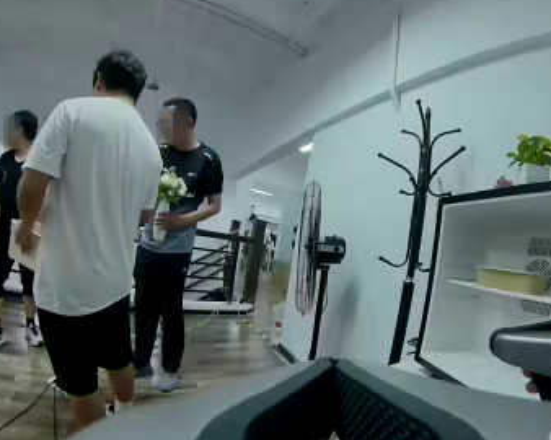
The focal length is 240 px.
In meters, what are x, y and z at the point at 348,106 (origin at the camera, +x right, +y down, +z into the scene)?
(0.530, -0.894, 1.785)

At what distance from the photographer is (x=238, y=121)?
4281mm

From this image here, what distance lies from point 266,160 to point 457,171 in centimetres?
265.4

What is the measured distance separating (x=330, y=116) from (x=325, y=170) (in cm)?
47.3

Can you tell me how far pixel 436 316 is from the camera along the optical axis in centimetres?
50.4

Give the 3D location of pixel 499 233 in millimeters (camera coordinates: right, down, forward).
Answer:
(616, 26, 508)

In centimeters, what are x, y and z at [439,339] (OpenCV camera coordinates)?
(41.6, 31.3, 49.9)

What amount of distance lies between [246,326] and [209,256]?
1.612 m

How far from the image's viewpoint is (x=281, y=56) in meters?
3.039

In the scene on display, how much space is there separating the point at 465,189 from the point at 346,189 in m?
0.870

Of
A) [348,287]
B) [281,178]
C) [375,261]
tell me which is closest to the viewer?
[375,261]

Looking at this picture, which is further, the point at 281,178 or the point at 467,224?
the point at 281,178

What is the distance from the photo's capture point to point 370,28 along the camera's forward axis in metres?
1.767

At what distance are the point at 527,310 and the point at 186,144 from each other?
1679 mm

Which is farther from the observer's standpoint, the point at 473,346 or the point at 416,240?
the point at 416,240

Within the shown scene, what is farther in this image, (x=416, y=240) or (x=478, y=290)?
(x=416, y=240)

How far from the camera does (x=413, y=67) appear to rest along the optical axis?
4.113 feet

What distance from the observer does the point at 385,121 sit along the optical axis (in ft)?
4.756

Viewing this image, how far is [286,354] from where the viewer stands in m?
1.963

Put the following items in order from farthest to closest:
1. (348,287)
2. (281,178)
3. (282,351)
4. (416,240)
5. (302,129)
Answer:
1. (281,178)
2. (302,129)
3. (282,351)
4. (348,287)
5. (416,240)

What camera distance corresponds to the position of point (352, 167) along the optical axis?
5.452 feet

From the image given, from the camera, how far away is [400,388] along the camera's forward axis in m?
0.068

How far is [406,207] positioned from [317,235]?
0.517 metres
